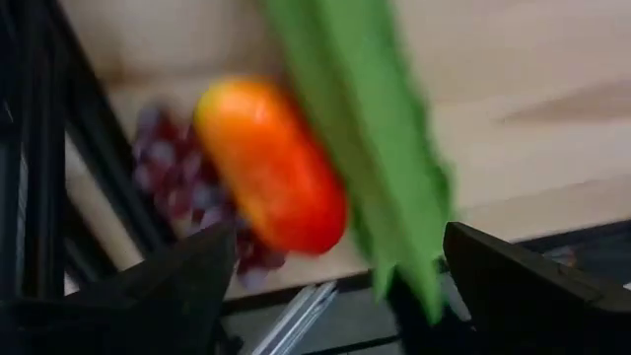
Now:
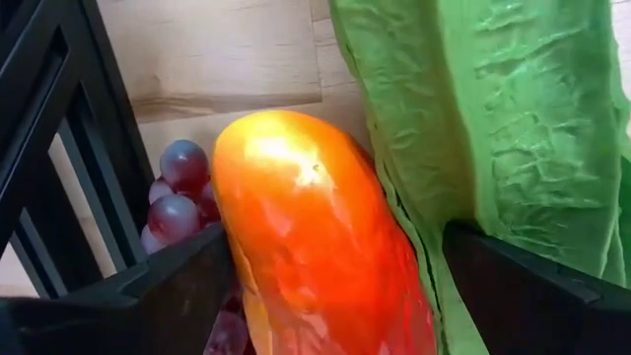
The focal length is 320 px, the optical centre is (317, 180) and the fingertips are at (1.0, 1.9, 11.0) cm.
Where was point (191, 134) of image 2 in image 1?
[153, 97]
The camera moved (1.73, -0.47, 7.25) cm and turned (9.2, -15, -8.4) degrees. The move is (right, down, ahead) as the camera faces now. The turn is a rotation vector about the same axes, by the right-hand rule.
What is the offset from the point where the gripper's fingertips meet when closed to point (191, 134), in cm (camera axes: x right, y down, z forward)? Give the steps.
In image 1: (153, 97)
Lens distortion: small
With the camera's turn undone = (153, 97) rotated by (-9.2, 15, 8.4) degrees = (260, 140)
Shift in x = 260 - 191 = 69 px
Pixels from centre = 260 - 317 = -57 px
Depth = (focal length × move right - pixels from centre × move ahead) / shift = (320 × 1.73 - (-57) × 7.25) / 69 = (553.6 - (-413.25)) / 69 = 966.85 / 69 = 14.0 cm
Right of the camera = (x - centre x) × depth / focal length = (191 - 317) × 14.0 / 320 = -5.5 cm
Down from the camera = (y - centre y) × depth / focal length = (134 - 180) × 14.0 / 320 = -2.0 cm
Offset = (right, down, depth) - fingertips = (-5.5, -2.0, 14.0) - (1.0, 1.9, 11.0) = (-6.5, -3.9, 3.0) cm
Between the fingers? no
